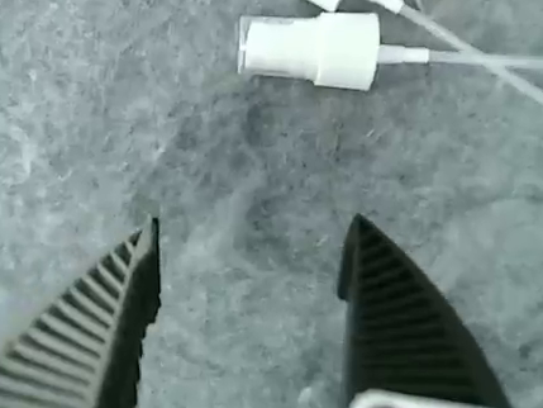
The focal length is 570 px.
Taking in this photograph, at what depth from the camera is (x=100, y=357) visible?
0.090 meters

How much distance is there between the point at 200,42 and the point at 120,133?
38 mm

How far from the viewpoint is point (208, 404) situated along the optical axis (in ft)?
0.573

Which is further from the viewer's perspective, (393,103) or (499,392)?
(393,103)

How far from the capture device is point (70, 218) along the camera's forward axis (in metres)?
0.174

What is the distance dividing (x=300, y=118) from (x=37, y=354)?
109 millimetres

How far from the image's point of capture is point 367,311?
0.344 ft

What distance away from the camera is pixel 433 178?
17.5cm

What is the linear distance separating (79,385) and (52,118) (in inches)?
4.42

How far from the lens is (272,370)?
0.175 meters

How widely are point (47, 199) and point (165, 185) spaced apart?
0.038m

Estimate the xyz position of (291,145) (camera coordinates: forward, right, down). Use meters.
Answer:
(0.175, 0.006, -0.018)

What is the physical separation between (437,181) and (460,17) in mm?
50

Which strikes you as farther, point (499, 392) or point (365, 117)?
point (365, 117)

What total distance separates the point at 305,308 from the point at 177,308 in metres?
0.039

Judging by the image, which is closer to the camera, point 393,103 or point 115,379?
point 115,379

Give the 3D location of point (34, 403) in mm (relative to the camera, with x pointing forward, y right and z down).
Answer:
(80, -34, 28)

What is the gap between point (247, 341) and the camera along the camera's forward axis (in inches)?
6.88

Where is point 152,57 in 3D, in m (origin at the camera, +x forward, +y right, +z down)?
(0.175, -0.037, -0.046)

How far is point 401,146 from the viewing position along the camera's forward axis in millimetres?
175

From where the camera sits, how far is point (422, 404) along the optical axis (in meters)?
0.082
